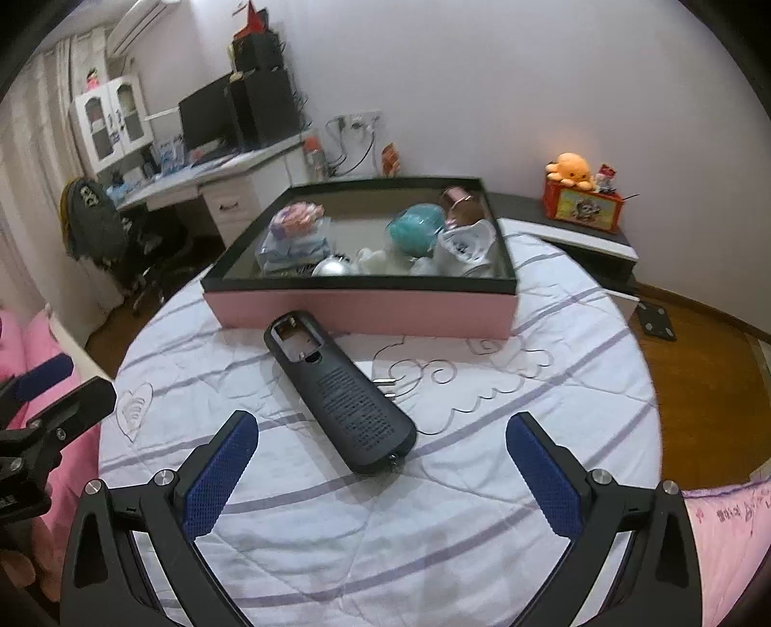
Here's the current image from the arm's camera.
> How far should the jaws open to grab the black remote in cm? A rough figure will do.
4 cm
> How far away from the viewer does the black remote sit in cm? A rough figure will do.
16 cm
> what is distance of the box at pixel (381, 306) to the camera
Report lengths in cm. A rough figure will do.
23 cm
